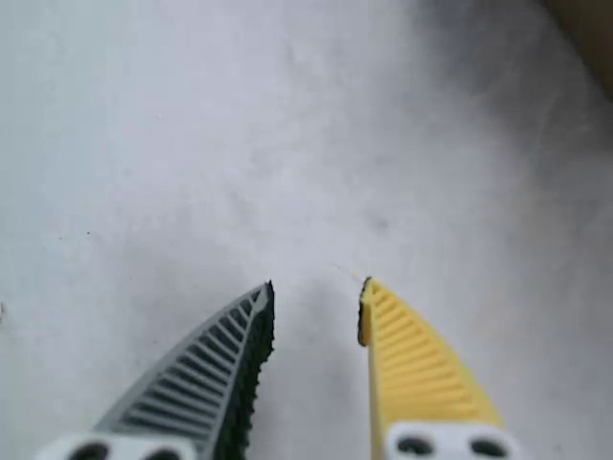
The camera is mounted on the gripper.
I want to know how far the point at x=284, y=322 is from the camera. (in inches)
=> About 7.6 in
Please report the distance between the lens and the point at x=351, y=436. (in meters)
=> About 0.170 m
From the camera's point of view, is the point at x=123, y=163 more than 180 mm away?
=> Yes
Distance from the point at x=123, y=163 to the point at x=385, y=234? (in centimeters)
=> About 15.8 cm
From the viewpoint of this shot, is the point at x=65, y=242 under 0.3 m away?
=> Yes
